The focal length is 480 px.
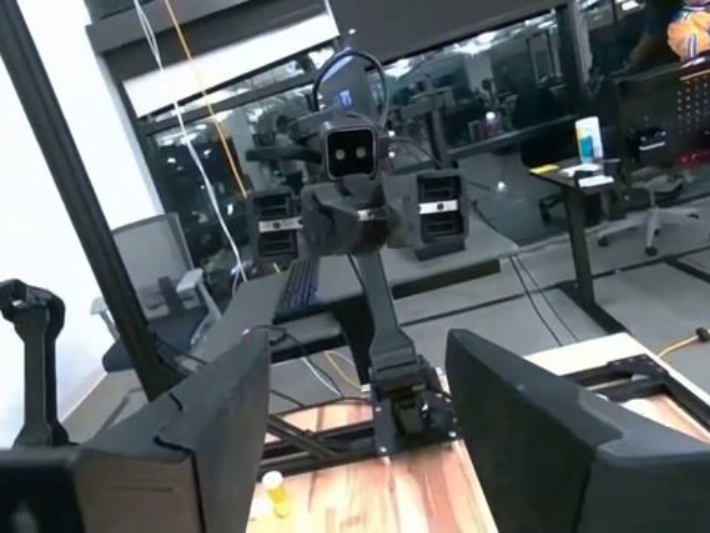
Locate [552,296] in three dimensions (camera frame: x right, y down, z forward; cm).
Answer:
(119.3, 18.4, 299.8)

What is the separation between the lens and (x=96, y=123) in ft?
10.30

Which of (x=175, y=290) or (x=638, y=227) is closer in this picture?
(x=175, y=290)

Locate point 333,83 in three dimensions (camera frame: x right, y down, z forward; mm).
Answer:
(-55, -457, 1195)

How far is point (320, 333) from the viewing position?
3.624ft

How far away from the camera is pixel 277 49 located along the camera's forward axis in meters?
3.33

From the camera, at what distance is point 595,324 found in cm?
257.1

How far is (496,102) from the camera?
3.64 m

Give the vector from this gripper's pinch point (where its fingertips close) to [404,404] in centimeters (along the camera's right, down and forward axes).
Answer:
(7.2, 19.4, 63.4)

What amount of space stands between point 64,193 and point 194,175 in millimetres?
3109

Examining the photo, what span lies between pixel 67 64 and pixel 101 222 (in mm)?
3041

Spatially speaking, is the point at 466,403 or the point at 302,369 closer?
the point at 466,403

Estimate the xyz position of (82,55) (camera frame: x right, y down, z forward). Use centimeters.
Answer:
(-183.7, -142.0, 307.1)

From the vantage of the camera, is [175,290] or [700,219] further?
[700,219]

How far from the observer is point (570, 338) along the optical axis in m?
2.51

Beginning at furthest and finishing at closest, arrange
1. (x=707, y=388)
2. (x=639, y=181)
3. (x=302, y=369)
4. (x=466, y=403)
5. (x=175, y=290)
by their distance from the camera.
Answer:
(x=175, y=290) → (x=639, y=181) → (x=707, y=388) → (x=302, y=369) → (x=466, y=403)

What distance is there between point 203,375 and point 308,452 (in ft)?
2.40

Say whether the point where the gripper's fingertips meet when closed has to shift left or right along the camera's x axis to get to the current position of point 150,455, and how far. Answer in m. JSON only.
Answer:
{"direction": "left", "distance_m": 0.026}

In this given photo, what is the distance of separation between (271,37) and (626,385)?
3.27 metres

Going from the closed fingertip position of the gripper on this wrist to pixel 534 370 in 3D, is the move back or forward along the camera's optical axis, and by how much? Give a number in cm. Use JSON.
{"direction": "back", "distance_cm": 2.5}

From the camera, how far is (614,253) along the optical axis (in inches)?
132.73

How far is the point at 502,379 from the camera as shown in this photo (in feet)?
0.27

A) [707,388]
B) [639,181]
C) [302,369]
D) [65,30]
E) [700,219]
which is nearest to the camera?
[302,369]

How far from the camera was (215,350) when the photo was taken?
1.14 metres

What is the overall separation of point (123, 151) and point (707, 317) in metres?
3.65

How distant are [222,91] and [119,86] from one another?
73.6cm

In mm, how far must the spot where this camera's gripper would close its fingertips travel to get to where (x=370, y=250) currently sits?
284
